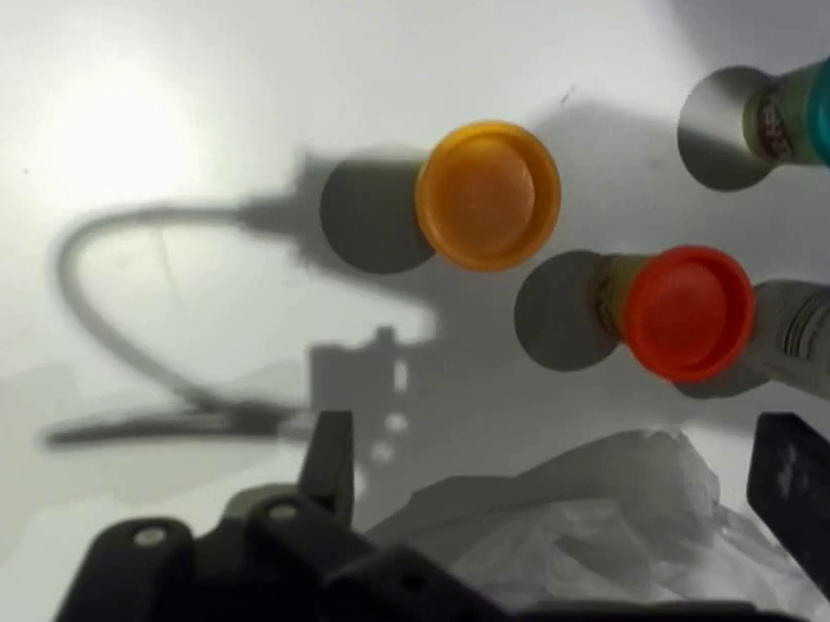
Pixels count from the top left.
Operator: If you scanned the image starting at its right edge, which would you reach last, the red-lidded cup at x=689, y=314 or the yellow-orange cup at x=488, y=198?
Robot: the yellow-orange cup
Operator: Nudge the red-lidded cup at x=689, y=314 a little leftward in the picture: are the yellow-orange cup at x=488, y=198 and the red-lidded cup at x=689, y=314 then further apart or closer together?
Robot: closer together
